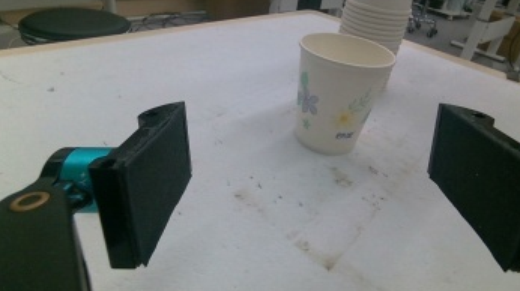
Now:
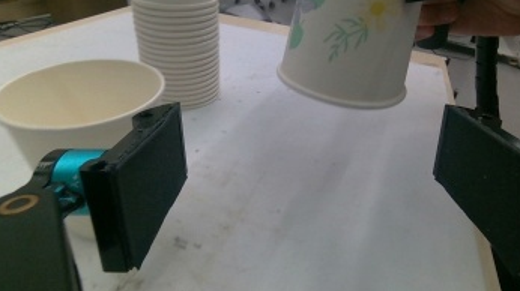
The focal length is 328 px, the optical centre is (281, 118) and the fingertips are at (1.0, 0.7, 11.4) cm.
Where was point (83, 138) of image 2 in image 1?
[353, 76]
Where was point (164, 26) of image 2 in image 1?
[369, 24]
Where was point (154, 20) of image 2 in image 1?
[363, 18]
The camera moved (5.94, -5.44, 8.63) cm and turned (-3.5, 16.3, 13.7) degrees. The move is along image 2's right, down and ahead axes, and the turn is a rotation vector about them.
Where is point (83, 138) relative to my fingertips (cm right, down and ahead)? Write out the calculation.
Match in image 1: (353, 76)
Lens distortion: small
With the camera's turn undone = (353, 76) rotated by (3.5, -16.3, -13.7) degrees = (245, 52)
Parallax in x = 245 - 83 = 162 px
Pixels from centre = 245 - 281 = -36 px
Depth = (focal length * move right - pixels from centre * move ahead) / parallax = (328 * 5.94 - (-36) * 8.63) / 162 = (1948.32 - (-310.68)) / 162 = 2259 / 162 = 13.9 cm
Right of the camera = (x - centre x) * depth / focal length = (83 - 281) * 13.9 / 328 = -8.4 cm
Down from the camera = (y - centre y) * depth / focal length = (138 - 118) * 13.9 / 328 = 0.8 cm
Offset = (right, down, depth) - fingertips = (-8.4, 0.8, 13.9) - (1.0, 0.7, 11.4) = (-9.4, 0.1, 2.5) cm
Between the fingers? no
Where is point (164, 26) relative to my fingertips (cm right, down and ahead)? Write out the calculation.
Match in image 1: (369, 24)
Lens distortion: small
With the camera's turn undone = (369, 24) rotated by (3.5, -16.3, -13.7) degrees = (248, -3)
Parallax in x = 248 - 164 = 84 px
Pixels from centre = 248 - 281 = -33 px
Depth = (focal length * move right - pixels from centre * move ahead) / parallax = (328 * 5.94 - (-33) * 8.63) / 84 = (1948.32 - (-284.79)) / 84 = 2233.11 / 84 = 26.6 cm
Right of the camera = (x - centre x) * depth / focal length = (164 - 281) * 26.6 / 328 = -9.5 cm
Down from the camera = (y - centre y) * depth / focal length = (26 - 118) * 26.6 / 328 = -7.5 cm
Offset = (right, down, depth) - fingertips = (-9.5, -7.5, 26.6) - (1.0, 0.7, 11.4) = (-10.5, -8.2, 15.2) cm
Between the fingers? no
